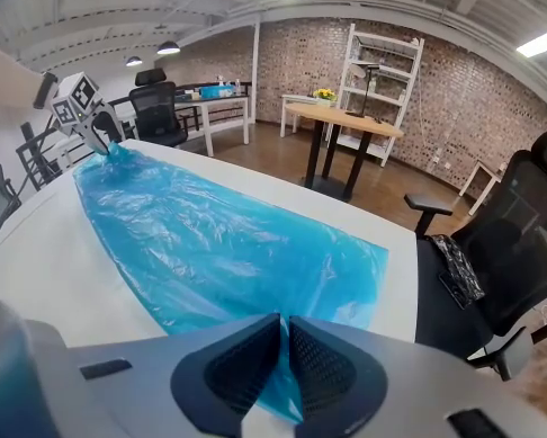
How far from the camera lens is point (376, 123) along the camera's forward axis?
44.30 inches

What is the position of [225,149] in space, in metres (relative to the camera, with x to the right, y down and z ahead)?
(-0.741, -1.076, 2.505)

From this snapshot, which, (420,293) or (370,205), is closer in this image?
(420,293)

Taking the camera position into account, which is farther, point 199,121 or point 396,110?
point 199,121

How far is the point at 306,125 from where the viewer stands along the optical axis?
3412 mm

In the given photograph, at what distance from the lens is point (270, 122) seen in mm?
3823

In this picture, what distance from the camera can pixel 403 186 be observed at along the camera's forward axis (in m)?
1.975

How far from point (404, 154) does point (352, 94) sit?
1.459m

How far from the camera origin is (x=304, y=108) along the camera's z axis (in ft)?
3.942

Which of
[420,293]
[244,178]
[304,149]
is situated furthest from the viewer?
[304,149]

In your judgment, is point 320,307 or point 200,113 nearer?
point 320,307

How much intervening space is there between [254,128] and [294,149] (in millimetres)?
1411

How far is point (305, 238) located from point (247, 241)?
0.166ft

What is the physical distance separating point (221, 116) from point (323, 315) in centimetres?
433.3

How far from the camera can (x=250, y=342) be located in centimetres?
7.5

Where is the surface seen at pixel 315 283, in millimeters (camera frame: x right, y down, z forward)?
(32, 49, 122)

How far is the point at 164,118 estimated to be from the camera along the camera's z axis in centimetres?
161.5

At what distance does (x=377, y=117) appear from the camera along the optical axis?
2.511m

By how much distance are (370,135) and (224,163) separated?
1.384 meters

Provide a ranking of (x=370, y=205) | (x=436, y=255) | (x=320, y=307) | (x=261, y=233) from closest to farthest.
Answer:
(x=320, y=307) < (x=261, y=233) < (x=436, y=255) < (x=370, y=205)

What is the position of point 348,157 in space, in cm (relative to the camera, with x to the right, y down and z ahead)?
(119.7, -102.0, 253.1)

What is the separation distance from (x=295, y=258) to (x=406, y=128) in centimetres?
353.3

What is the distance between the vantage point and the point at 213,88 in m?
2.014
